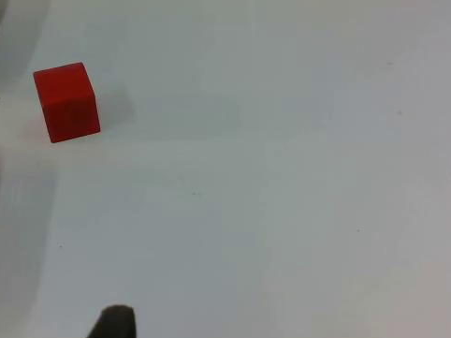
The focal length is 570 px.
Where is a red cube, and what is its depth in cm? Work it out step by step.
Position in the image: (65, 102)
Opposite edges: (59, 66), (77, 137)
Apparent span = √((77 - 59)² + (137 - 66)²) = 73 px
Physical span ≈ 6.8 cm
Distance from the camera = focal length × physical span / apparent span = 570 × 6.8 / 73 = 53.1 cm
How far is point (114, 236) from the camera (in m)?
0.47
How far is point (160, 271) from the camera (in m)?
0.45
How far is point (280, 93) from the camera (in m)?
0.58
